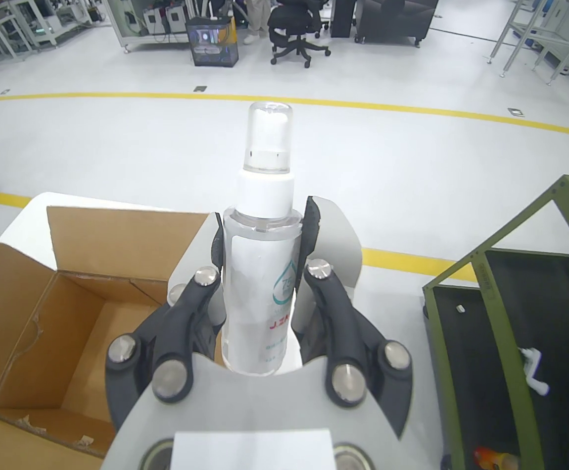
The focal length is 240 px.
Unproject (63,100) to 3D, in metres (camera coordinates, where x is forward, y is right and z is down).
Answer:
(2.116, -2.322, -1.405)

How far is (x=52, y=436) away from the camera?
0.27 meters

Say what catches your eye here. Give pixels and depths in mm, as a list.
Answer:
- green cart [496, 273]: 737 mm
- spray bottle [256, 283]: 114 mm

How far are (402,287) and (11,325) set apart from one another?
1.31 metres

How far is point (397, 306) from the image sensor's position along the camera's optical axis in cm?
113.4

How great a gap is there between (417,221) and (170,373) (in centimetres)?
153.5

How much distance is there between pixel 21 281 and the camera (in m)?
0.34

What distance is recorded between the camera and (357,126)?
183.1cm

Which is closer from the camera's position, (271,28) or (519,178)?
(519,178)

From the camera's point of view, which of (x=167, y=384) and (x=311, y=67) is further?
(x=311, y=67)

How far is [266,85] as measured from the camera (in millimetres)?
2156

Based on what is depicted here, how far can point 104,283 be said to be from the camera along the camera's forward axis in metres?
0.41

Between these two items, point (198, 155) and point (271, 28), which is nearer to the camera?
point (198, 155)

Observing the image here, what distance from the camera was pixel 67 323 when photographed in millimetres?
421

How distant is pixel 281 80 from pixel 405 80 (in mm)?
1209

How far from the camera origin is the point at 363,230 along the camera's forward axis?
134.4 centimetres

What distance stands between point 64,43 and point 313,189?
474.0cm

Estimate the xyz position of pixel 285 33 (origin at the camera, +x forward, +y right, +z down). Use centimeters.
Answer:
(235.6, 1.5, -216.0)
